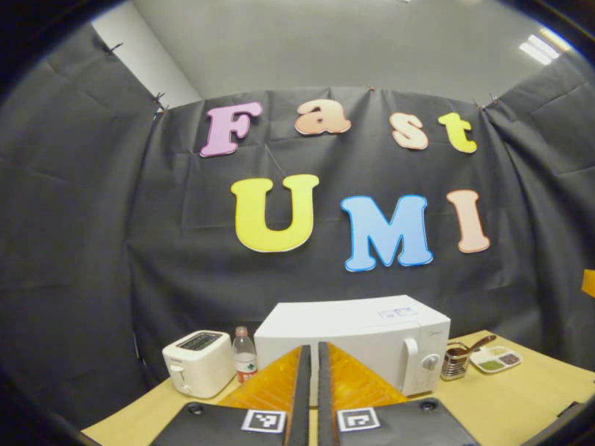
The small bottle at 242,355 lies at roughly 54 cm from the camera.
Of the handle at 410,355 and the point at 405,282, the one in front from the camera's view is the handle at 410,355.
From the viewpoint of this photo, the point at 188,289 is 84 cm away.
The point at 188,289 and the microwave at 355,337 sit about 70 cm from each other.
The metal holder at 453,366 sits 43 cm from the camera.
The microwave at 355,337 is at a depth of 42 cm.
